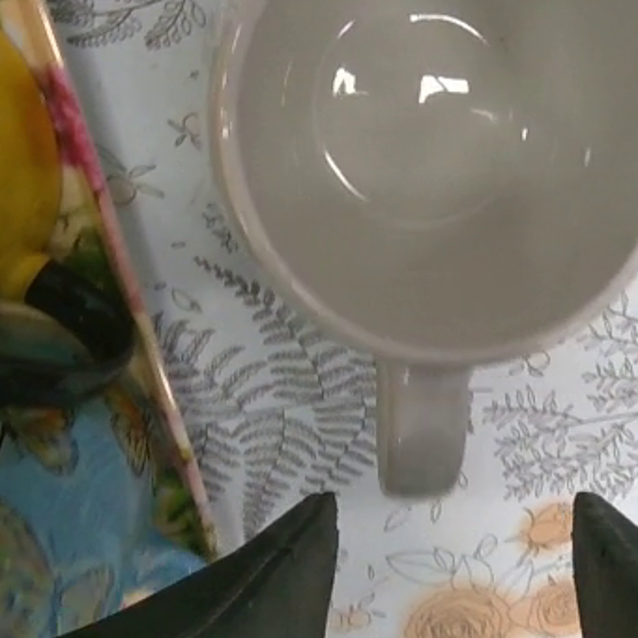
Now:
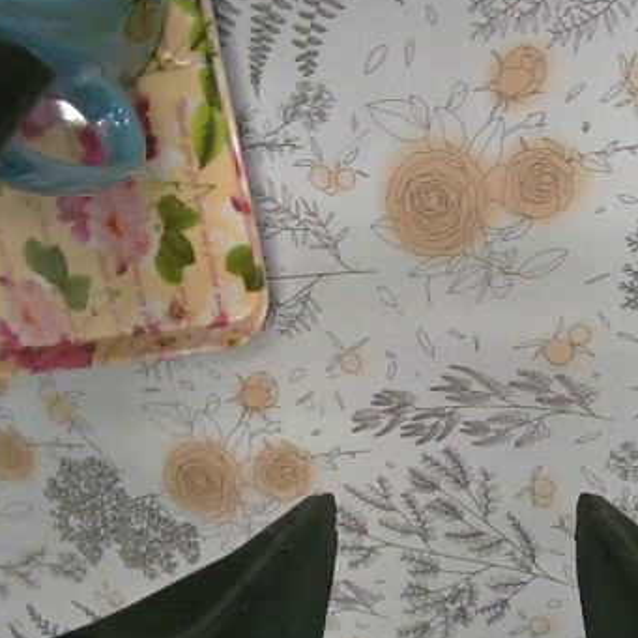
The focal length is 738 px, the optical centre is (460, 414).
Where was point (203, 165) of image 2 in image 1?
hidden
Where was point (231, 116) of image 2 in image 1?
hidden
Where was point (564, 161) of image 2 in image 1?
hidden
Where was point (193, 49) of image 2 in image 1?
[173, 522]
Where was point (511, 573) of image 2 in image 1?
out of view
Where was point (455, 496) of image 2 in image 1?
out of view
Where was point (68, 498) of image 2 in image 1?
out of view
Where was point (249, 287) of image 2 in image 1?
out of view
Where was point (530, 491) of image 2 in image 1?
out of view
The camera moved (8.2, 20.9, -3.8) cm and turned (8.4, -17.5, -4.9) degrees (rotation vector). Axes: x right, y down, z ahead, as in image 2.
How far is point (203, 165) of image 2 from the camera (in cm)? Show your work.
Match in image 1: hidden, so can't triangulate
Depth by eye ~ 30.0 cm
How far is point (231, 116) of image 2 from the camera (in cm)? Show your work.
Match in image 1: hidden, so can't triangulate
Depth by eye ~ 28.5 cm
